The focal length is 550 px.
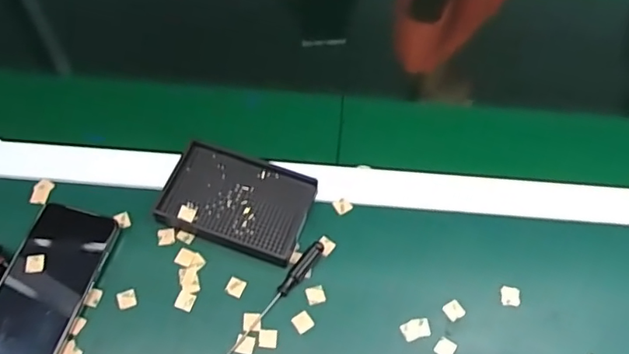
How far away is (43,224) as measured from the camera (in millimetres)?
509

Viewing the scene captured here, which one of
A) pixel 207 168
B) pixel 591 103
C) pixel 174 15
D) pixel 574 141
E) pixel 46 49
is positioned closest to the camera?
pixel 207 168

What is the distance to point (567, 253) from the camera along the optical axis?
524 mm

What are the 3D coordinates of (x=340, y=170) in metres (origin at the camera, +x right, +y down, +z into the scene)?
(0.027, -0.007, 0.572)

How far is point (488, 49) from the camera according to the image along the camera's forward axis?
159.8 cm

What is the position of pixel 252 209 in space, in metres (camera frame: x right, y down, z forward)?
(-0.060, 0.032, 0.523)

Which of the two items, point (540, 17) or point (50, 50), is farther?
point (540, 17)

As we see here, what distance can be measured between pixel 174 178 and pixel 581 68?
140.9cm

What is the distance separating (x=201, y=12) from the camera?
3.144 ft

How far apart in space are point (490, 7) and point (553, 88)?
358mm

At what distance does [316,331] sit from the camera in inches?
19.01

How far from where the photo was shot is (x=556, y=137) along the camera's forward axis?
63.9 centimetres

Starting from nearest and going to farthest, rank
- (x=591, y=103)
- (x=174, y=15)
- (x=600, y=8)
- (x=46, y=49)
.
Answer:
(x=174, y=15) < (x=46, y=49) < (x=600, y=8) < (x=591, y=103)

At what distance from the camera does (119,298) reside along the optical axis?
1.592 ft

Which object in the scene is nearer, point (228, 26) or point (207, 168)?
point (207, 168)

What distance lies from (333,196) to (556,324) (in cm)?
23.4

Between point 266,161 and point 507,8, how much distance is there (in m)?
1.16

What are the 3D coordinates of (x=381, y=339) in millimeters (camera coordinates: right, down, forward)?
(59, 144, 479)

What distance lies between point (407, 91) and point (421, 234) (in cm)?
126.3

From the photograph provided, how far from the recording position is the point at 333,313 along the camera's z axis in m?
0.49

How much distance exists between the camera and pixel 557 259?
52.1 centimetres

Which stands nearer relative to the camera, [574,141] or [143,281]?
[143,281]

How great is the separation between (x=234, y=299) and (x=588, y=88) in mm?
1451
